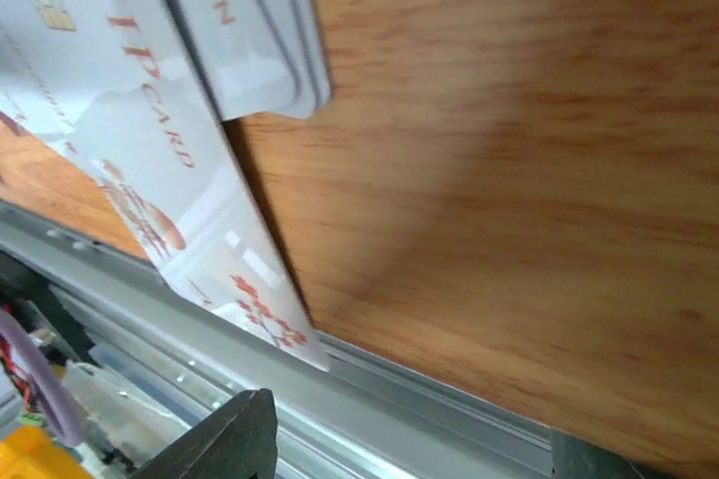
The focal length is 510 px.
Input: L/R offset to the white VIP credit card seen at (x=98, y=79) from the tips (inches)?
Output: left 2.1 in
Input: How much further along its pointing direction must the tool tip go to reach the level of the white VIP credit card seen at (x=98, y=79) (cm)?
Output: approximately 1.5 cm
